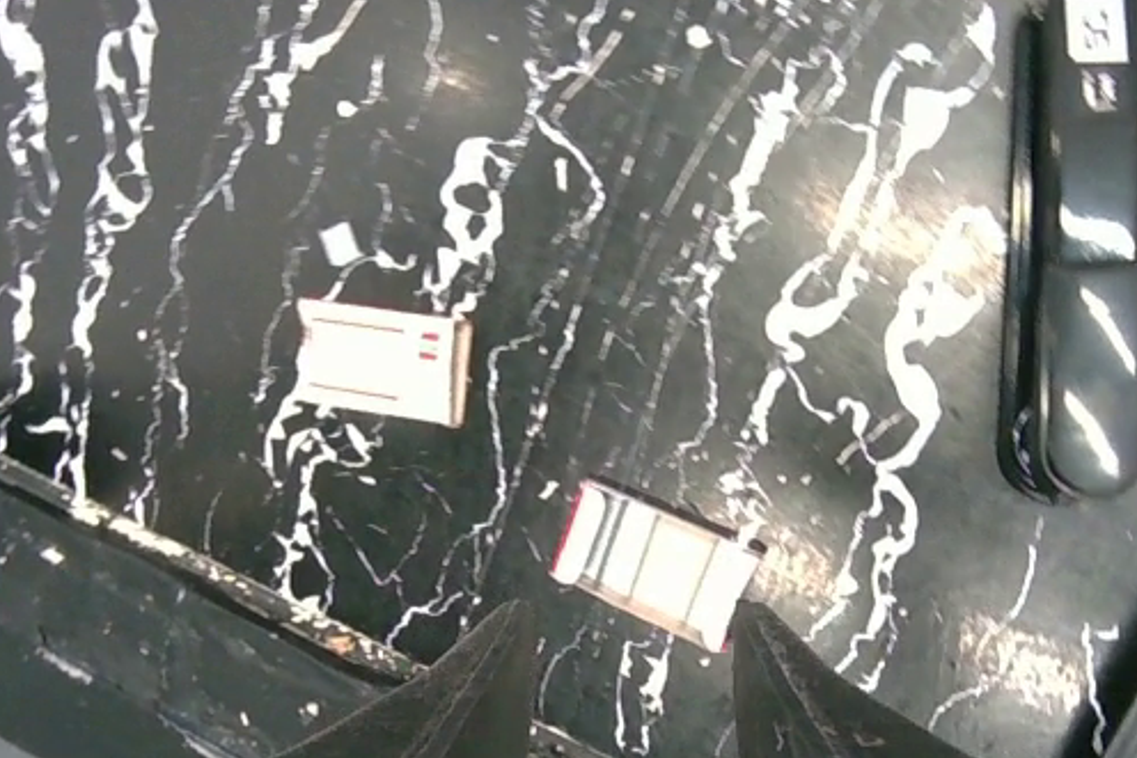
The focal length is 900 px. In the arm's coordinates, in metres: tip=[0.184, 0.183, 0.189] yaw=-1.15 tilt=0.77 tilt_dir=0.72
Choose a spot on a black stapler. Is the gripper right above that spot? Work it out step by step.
Black stapler: pixel (1076, 337)
Where the gripper would land: (776, 498)
Gap right in the image ≈ 0.085 m
Gap up in the image ≈ 0.052 m
Image right, in the arm's axes = (cos(yaw), sin(yaw)) = (cos(-1.15), sin(-1.15)) = (0.408, -0.913)
Image up, in the arm's axes = (-sin(yaw), cos(yaw)) = (0.913, 0.408)
Move = gap right · image right + gap up · image up = 0.085 · (0.408, -0.913) + 0.052 · (0.913, 0.408) = (0.082, -0.056) m
Goal = tip + move = (0.184, 0.183) + (0.082, -0.056) = (0.266, 0.127) m
Length of the move = √(0.082² + (-0.056)²) = 0.099 m
Lined up (within 0.02 m)? 0.099 ≥ 0.02, so no
